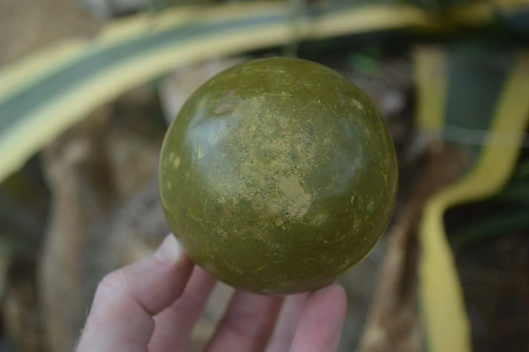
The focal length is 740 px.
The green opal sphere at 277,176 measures 8.9 centimetres across.
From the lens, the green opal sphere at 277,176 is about 26.8 centimetres away.
